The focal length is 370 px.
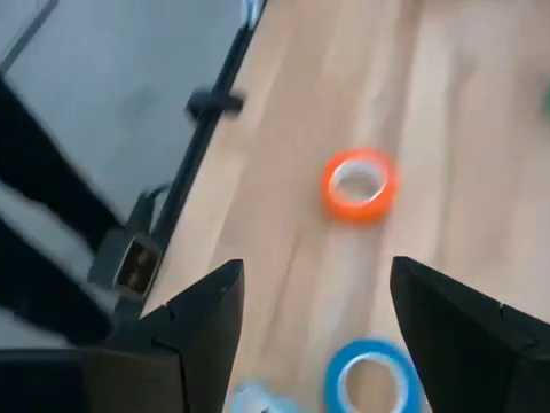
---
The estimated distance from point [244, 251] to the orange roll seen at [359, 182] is 114 mm.
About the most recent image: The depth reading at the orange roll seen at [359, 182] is 312 mm.
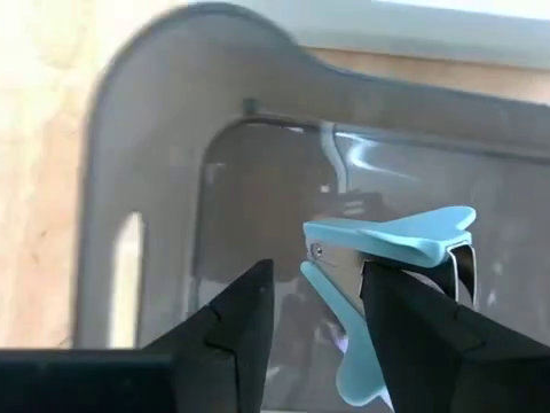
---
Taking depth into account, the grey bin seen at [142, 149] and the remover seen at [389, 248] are 98 mm apart.
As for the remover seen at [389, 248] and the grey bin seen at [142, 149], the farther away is the grey bin.
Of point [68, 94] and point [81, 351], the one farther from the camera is point [68, 94].
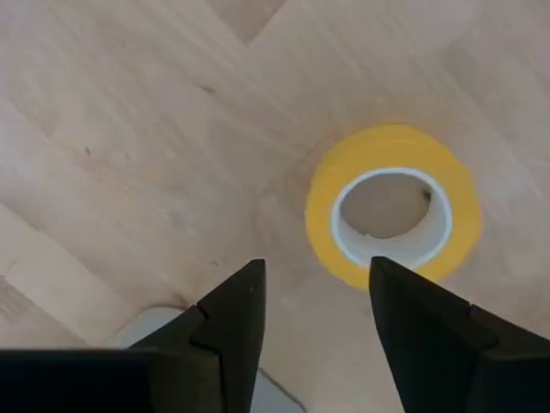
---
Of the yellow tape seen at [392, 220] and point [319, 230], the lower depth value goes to point [319, 230].
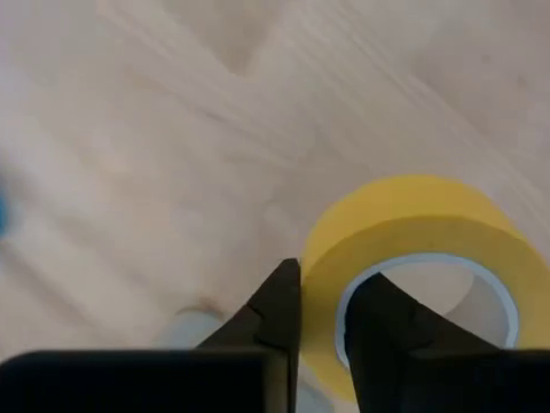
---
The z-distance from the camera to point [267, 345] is 59 mm.
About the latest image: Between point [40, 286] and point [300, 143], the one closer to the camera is point [300, 143].
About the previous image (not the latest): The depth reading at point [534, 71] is 131 mm.
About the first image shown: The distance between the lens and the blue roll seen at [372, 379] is 264 mm.
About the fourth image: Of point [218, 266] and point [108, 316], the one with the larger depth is point [108, 316].
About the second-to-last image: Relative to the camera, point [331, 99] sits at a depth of 147 mm.
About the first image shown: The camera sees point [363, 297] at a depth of 290 mm.
